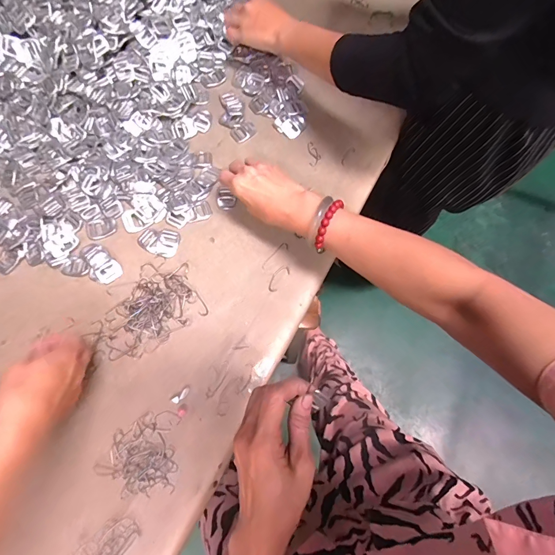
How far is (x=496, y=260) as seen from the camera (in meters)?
1.539

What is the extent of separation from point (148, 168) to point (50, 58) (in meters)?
0.227

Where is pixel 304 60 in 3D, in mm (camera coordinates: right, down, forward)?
(38, -307, 498)

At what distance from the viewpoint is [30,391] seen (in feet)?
1.002

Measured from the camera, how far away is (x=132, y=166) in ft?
1.669

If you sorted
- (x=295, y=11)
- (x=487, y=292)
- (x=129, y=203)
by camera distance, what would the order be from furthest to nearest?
(x=295, y=11)
(x=129, y=203)
(x=487, y=292)

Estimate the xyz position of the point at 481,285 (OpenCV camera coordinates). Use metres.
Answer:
(0.175, 0.007, 0.304)

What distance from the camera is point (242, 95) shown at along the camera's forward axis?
57.5cm

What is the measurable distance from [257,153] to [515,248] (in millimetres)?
1352

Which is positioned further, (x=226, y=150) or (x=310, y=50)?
(x=226, y=150)

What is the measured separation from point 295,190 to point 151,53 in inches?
14.05

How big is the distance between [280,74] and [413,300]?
446 millimetres

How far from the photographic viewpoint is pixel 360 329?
1.205m

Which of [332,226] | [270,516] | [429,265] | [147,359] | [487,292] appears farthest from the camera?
[147,359]

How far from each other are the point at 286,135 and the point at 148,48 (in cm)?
25.8

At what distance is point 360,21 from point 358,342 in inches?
35.62

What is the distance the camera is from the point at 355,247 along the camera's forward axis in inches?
14.87

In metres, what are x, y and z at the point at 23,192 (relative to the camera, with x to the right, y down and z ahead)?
(-0.365, -0.122, 0.506)

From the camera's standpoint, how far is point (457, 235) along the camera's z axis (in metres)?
1.529

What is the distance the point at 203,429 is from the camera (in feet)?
1.359

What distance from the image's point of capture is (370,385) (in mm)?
1220

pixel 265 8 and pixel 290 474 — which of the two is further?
pixel 265 8

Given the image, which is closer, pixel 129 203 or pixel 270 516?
pixel 270 516
